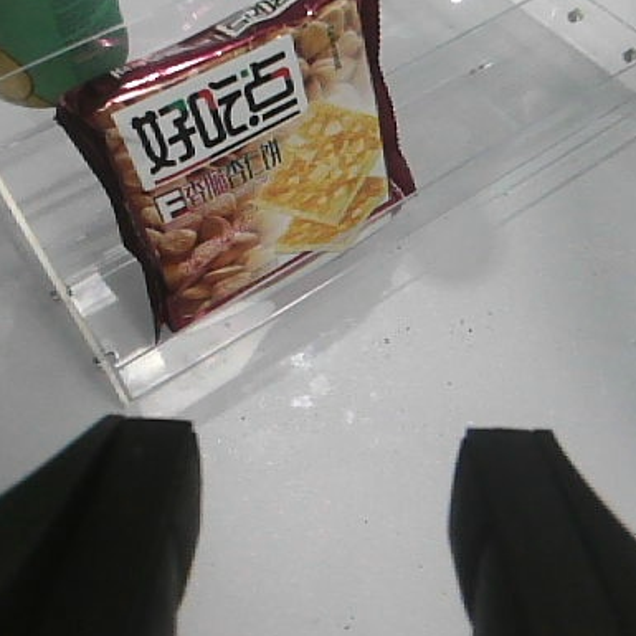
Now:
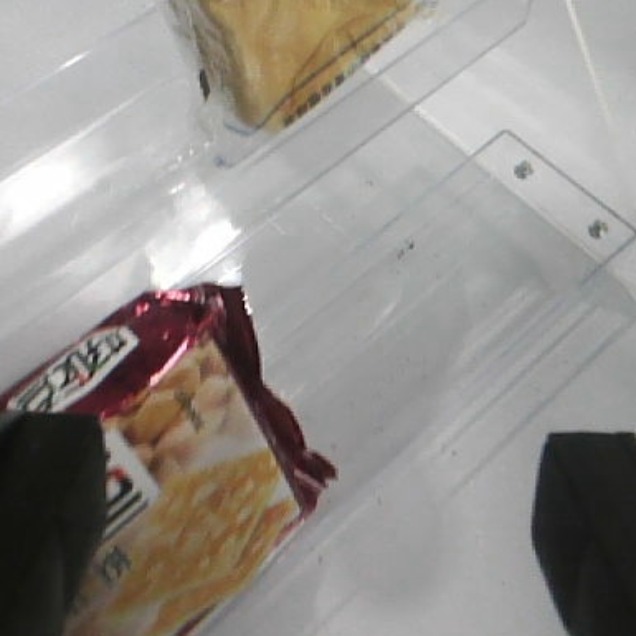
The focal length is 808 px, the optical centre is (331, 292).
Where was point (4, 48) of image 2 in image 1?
out of view
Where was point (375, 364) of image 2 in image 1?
[449, 138]
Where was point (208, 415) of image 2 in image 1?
[345, 61]
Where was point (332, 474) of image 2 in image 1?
[413, 191]
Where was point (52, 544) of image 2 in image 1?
on the gripper
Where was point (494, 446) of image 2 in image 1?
[537, 194]
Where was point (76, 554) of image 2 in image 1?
on the gripper
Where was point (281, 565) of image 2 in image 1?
[369, 251]
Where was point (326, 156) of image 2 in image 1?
[420, 10]
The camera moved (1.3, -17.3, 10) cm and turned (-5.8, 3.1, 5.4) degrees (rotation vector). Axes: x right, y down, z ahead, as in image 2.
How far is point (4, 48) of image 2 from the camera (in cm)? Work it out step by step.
In image 1: out of view, so can't triangulate
Estimated depth: about 46.4 cm
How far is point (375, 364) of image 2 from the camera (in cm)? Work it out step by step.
In image 1: (449, 138)
Lens distortion: small
Without the rotation = (449, 138) rotated by (5.8, -3.1, -5.4) degrees = (388, 44)
Shift in y = 44 - 364 = -320 px
Pixels from centre = 44 - 292 = -248 px
Depth = (focal length * move down - pixels from centre * move ahead) / shift = (808 * (-17.3) - (-248) * 10) / (-320) = (-13978.4 - (-2480)) / (-320) = -11498.4 / (-320) = 35.9 cm
